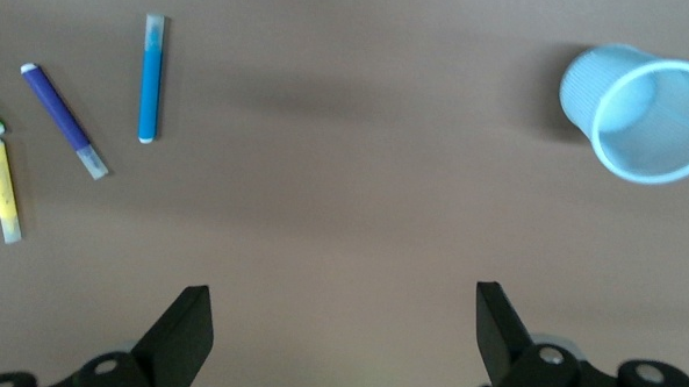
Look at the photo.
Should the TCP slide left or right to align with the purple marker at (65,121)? left
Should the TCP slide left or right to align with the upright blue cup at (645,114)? right
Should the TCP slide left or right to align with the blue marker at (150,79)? left
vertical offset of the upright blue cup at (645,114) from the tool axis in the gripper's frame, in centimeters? up: 4.4 cm
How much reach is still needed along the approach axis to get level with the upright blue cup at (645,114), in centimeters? 23.5 cm
